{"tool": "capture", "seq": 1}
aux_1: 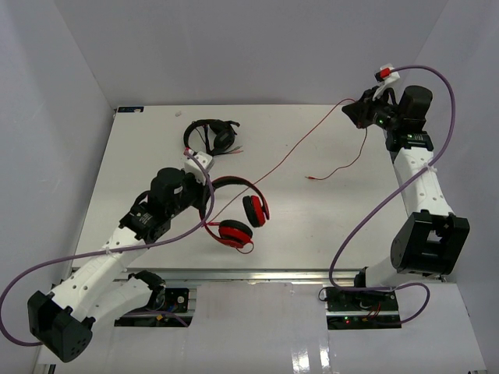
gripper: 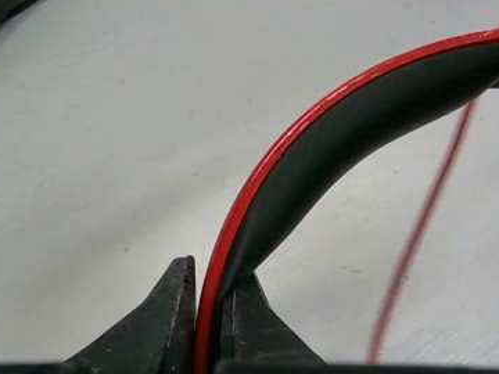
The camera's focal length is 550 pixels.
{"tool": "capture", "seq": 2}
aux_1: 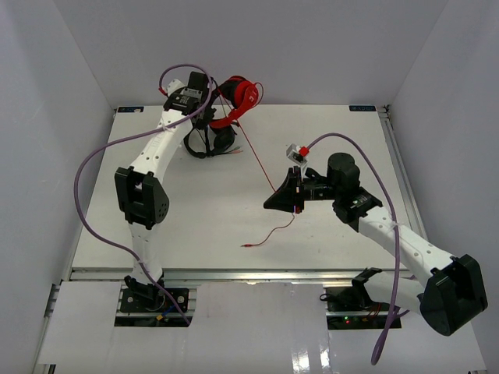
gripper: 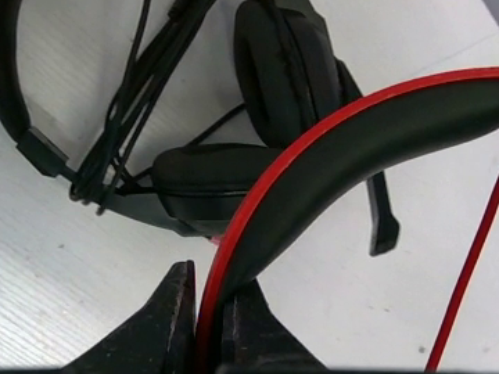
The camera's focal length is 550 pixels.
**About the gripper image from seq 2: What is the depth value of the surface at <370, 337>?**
Somewhere near 16.2 inches.

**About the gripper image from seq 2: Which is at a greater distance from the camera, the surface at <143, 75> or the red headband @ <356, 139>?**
I'd go with the surface at <143, 75>.

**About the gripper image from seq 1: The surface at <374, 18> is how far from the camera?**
It's roughly 16.0 inches from the lens.

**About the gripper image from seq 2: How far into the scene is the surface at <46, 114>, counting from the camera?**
Around 11.4 inches.

